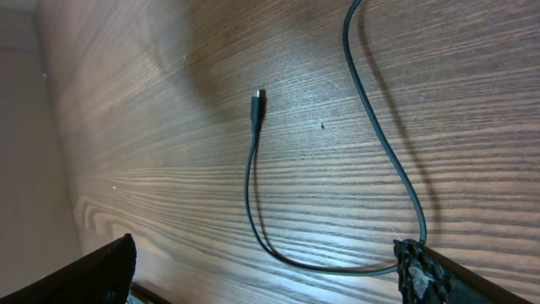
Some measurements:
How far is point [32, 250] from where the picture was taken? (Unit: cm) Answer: 75.4 cm.
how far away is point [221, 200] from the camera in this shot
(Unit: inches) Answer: 12.7 in.
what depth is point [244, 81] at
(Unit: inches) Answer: 10.6 in.
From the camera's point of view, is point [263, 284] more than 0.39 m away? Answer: No.
